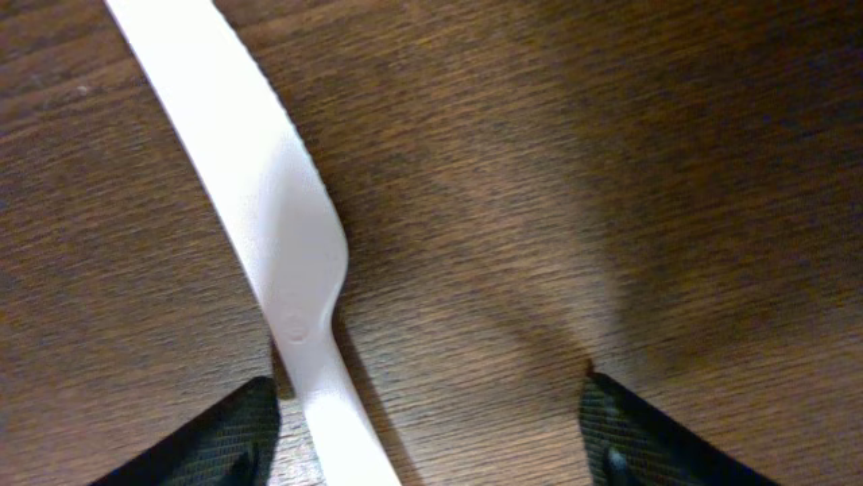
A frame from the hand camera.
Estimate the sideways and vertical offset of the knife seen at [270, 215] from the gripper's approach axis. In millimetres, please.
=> Left by 32 mm, up by 39 mm
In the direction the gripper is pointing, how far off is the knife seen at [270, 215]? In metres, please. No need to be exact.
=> 0.01 m
